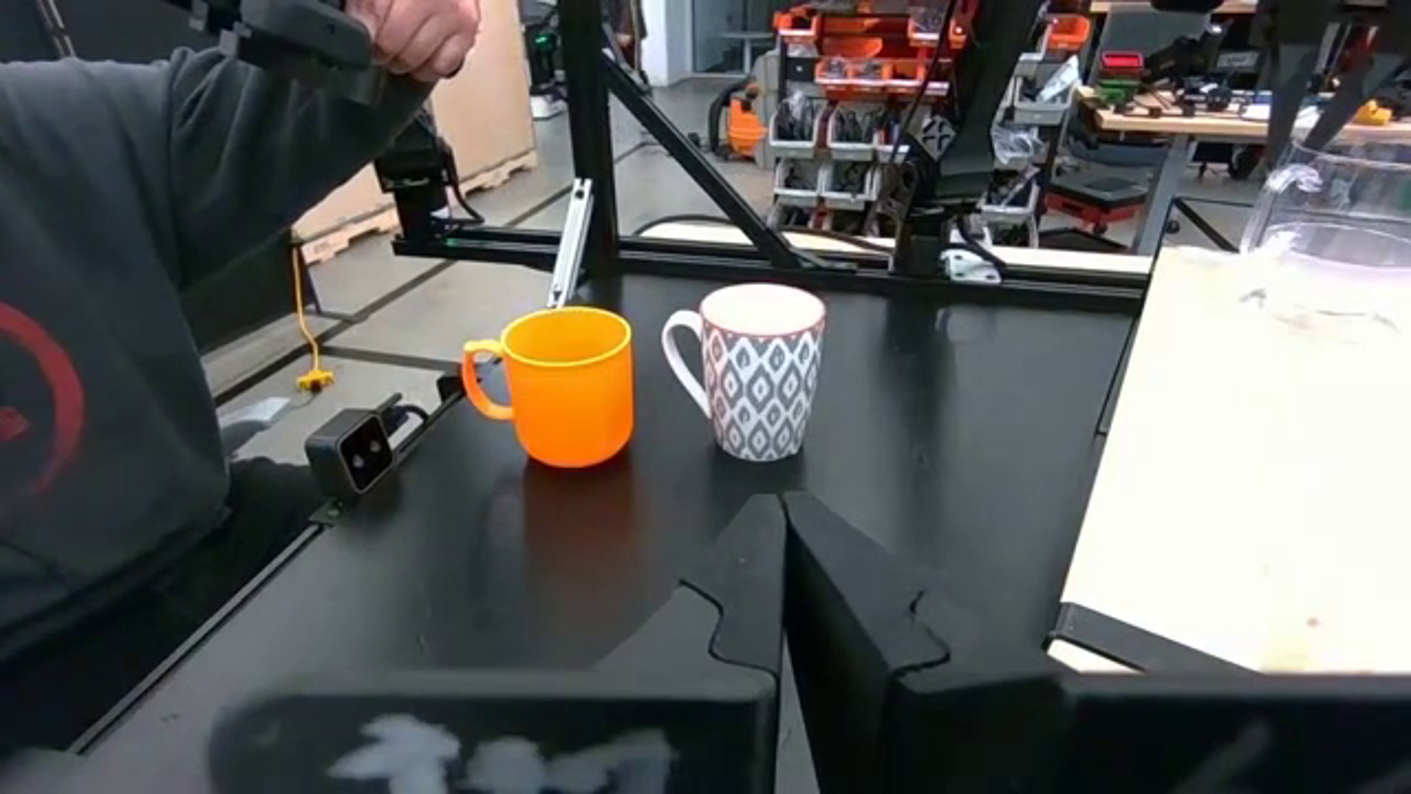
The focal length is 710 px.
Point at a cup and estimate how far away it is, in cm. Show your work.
Position in the image: (757, 323)
Endpoints: (742, 285), (742, 457)
Size in the image = 457 − 285 = 172 px
Actual size ≈ 11.9 cm
Depth = focal length × actual size / size in the image = 710 × 11.9 / 172 = 49.1 cm
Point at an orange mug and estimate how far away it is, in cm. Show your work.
Position in the image: (565, 345)
Endpoints: (547, 309), (547, 464)
Size in the image = 464 − 309 = 155 px
Actual size ≈ 10.7 cm
Depth = focal length × actual size / size in the image = 710 × 10.7 / 155 = 49.0 cm
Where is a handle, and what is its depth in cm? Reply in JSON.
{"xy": [684, 320], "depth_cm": 48.4}
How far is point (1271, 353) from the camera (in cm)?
32.0
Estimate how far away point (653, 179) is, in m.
3.470
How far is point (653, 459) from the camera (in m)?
0.502
